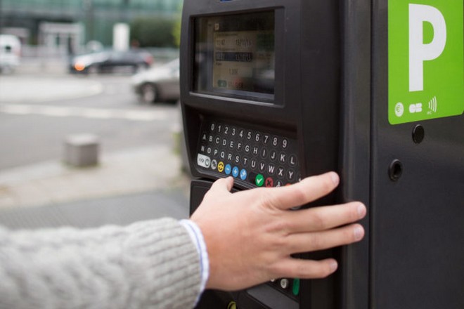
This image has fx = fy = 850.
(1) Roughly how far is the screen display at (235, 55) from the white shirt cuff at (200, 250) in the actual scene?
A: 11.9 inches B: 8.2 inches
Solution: A: 11.9 inches
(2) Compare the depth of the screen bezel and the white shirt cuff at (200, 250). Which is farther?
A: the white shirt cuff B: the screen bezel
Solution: B: the screen bezel
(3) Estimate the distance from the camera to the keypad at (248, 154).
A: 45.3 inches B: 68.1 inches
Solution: A: 45.3 inches
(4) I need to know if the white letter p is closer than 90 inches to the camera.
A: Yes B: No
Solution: A: Yes
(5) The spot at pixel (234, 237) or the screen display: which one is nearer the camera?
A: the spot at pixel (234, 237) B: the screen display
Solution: A: the spot at pixel (234, 237)
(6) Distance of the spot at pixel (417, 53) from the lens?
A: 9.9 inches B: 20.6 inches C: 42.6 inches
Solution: C: 42.6 inches
